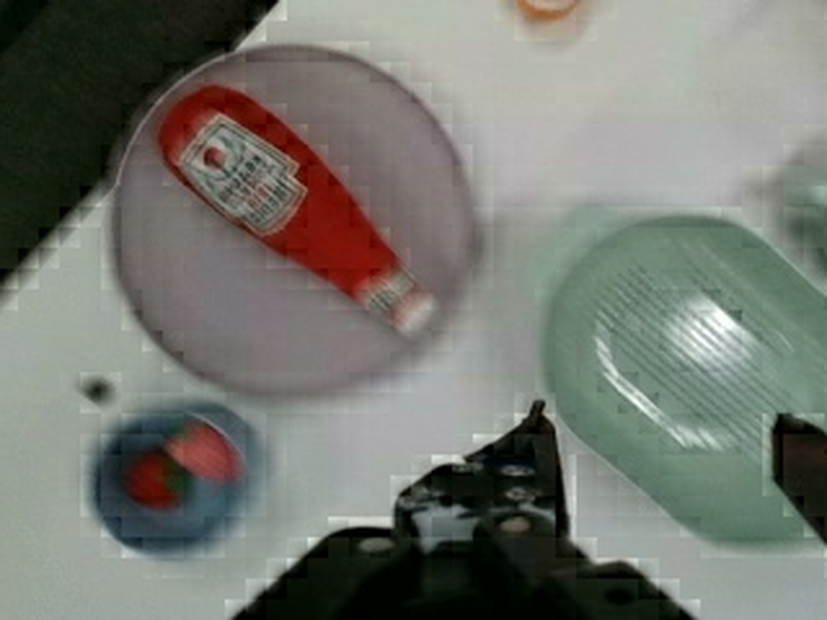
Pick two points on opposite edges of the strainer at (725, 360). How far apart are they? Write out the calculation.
Physical size ≈ 18.6 cm
Edges: (627, 476), (800, 274)
Size in the image = sqrt((800 - 627)^2 + (476 - 274)^2) = 266 px
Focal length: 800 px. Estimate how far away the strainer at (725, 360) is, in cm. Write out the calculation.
Depth = focal length * physical size / size in the image = 800 * 18.6 / 266 = 55.9 cm
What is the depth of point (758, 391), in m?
0.560
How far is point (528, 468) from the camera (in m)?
0.132
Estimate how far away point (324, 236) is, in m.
0.538
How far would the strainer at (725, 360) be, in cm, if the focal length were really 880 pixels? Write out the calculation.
Depth = focal length * physical size / size in the image = 880 * 18.6 / 266 = 61.5 cm
